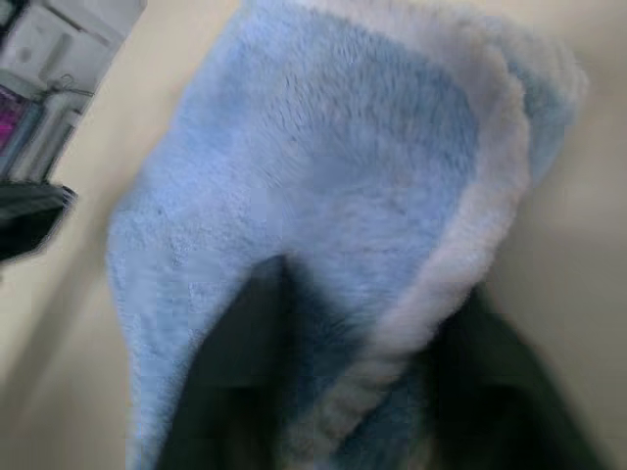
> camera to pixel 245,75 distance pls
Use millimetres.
121 millimetres.
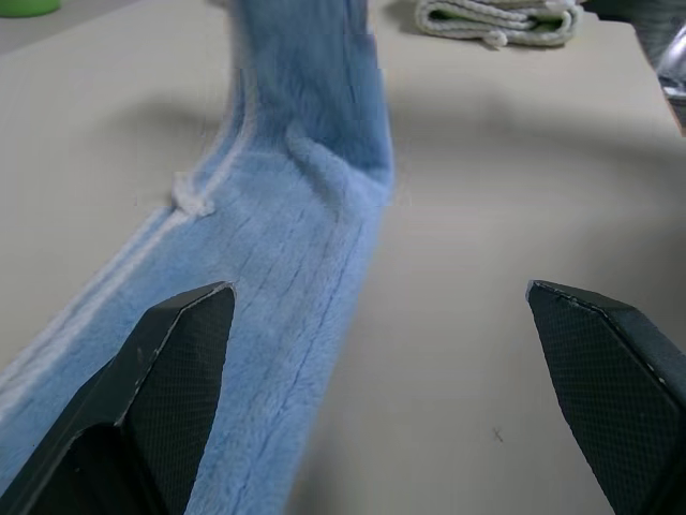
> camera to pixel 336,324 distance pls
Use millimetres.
174 millimetres.
